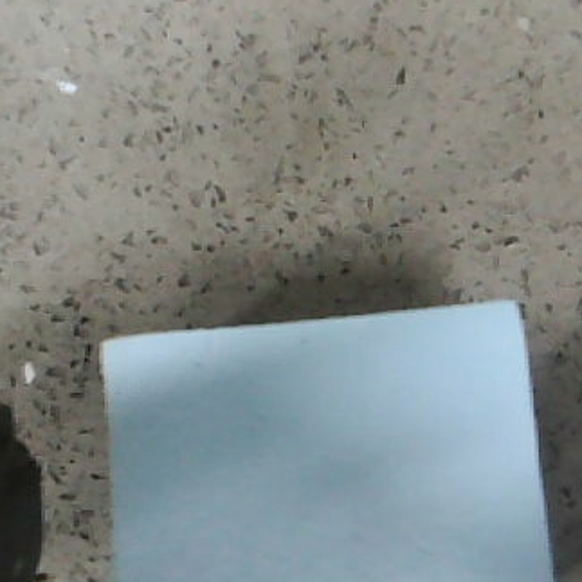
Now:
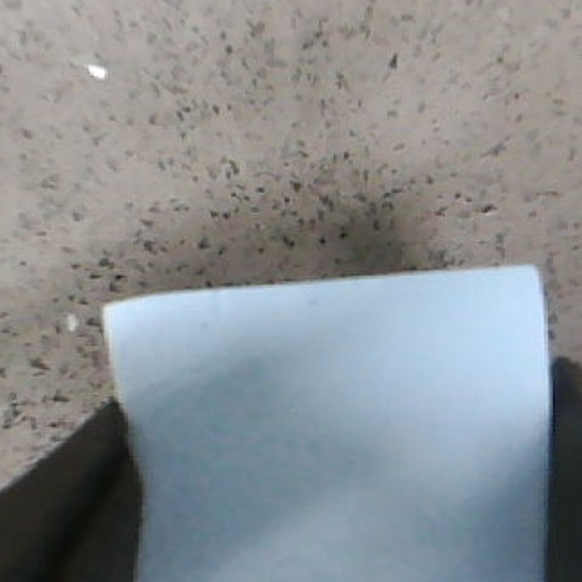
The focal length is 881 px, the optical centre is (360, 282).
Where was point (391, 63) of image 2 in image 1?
[399, 78]
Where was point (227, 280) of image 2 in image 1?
[211, 321]
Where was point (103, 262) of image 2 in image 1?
[67, 302]
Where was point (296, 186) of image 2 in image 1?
[291, 215]
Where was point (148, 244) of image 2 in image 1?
[120, 281]
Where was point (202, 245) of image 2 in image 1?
[182, 283]
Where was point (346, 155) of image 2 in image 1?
[348, 181]
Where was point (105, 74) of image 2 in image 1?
[75, 90]
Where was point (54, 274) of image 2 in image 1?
[11, 317]
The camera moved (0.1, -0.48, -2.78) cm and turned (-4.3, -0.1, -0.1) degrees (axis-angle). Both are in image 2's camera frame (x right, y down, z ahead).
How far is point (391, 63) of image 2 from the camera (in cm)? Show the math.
Match in image 1: (399, 78)
Lens distortion: small
Corrected for the turn = (399, 78) rotated by (4.3, 0.1, 0.1) degrees = (402, 7)
Disparity in y = 7 − 63 = -56 px
Pixels from centre = 7 − 282 = -275 px
Depth = (focal length × move down − pixels from centre × move ahead) / disparity = (881 × (-0.48) − (-275) × (-2.78)) / (-56) = (-422.88 − 764.5) / (-56) = -1187.38 / (-56) = 21.2 cm
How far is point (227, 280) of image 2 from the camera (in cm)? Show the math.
Match in image 1: (211, 321)
Lens distortion: small
Corrected for the turn = (211, 321) rotated by (4.3, 0.1, 0.1) degrees = (213, 255)
Disparity in y = 255 − 280 = -25 px
Pixels from centre = 255 − 282 = -27 px
Depth = (focal length × move down − pixels from centre × move ahead) / disparity = (881 × (-0.48) − (-27) × (-2.78)) / (-25) = (-422.88 − 75.06) / (-25) = -497.94 / (-25) = 19.9 cm
